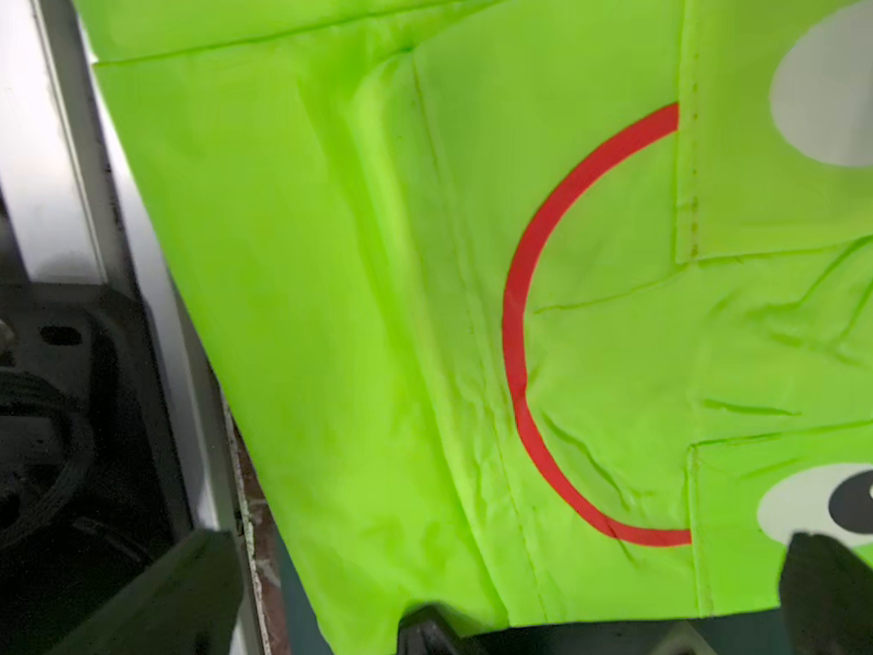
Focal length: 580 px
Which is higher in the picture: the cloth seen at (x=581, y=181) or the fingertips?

the cloth seen at (x=581, y=181)

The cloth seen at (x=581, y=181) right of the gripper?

yes

